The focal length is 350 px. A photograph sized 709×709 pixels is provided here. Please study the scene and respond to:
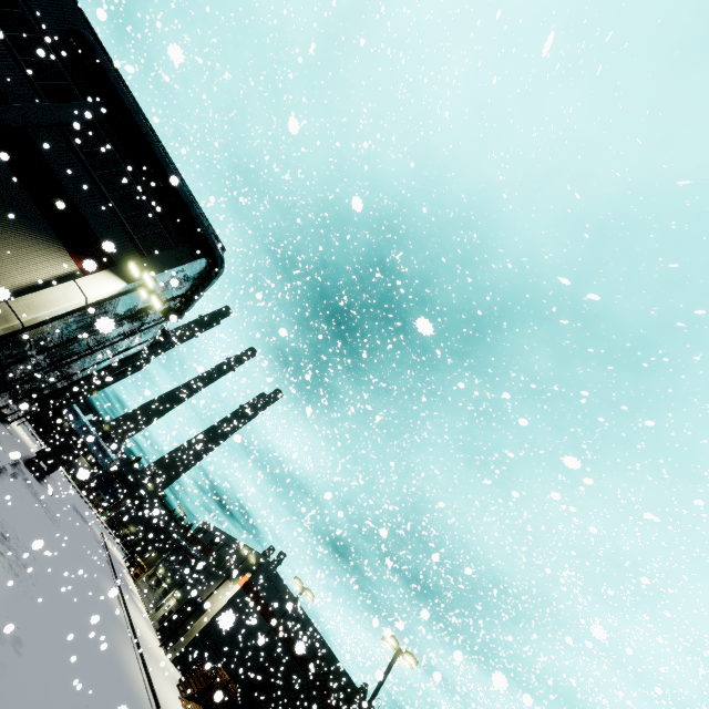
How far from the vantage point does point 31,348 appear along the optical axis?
18891 millimetres

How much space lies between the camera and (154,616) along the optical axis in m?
39.0

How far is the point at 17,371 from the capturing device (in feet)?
74.9

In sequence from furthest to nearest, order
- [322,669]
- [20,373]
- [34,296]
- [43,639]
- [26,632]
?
1. [322,669]
2. [20,373]
3. [34,296]
4. [43,639]
5. [26,632]

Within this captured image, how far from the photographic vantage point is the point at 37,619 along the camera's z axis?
44.6 ft

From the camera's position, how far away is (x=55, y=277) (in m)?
15.9

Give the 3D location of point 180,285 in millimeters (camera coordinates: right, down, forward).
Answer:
(-11828, -4694, 24031)

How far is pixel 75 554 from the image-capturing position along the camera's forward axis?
28062mm

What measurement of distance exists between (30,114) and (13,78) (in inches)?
74.7

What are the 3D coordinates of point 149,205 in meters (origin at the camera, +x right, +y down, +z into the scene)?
(-10.98, -7.96, 18.94)

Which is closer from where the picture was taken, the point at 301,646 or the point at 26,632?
the point at 301,646

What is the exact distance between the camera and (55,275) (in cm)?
1594

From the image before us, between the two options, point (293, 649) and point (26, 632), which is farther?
point (293, 649)

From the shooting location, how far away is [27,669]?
10.6 metres

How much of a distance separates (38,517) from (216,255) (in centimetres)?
2326

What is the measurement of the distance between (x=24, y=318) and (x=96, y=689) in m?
15.3

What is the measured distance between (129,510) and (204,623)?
5401 cm

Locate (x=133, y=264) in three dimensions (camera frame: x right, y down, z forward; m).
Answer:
(-10.49, -4.29, 16.83)

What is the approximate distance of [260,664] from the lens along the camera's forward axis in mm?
35594

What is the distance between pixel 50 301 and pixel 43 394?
21.4 m

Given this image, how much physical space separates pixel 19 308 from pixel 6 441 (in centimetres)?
2737

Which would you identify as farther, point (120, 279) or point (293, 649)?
point (293, 649)

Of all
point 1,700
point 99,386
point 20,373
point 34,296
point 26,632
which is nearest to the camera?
point 1,700
